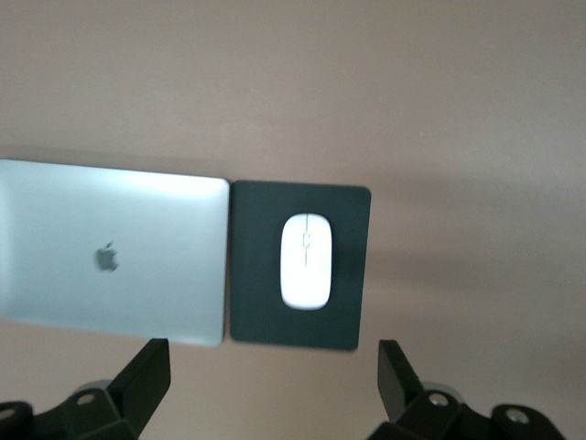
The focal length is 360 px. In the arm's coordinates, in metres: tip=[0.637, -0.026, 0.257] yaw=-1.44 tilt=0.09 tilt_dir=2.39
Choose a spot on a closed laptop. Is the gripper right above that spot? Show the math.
Closed laptop: pixel (110, 257)
Where the gripper would land: (302, 245)
Error right in the picture: about -0.238 m
Error up in the picture: about -0.013 m
Picture right, in the arm's axes = (cos(yaw), sin(yaw)) = (cos(-1.44), sin(-1.44)) = (0.130, -0.991)
Picture up, in the arm's axes = (-sin(yaw), cos(yaw)) = (0.991, 0.130)
Move = error right * picture right + error up * picture up = -0.238 * (0.130, -0.991) + (-0.013) * (0.991, 0.130) = (-0.044, 0.234) m
Goal = tip + move = (0.637, -0.026) + (-0.044, 0.234) = (0.593, 0.208) m
Length of the move = sqrt((-0.044)^2 + 0.234^2) = 0.238 m
Lined up (within 0.02 m)? 0.238 >= 0.02, so no
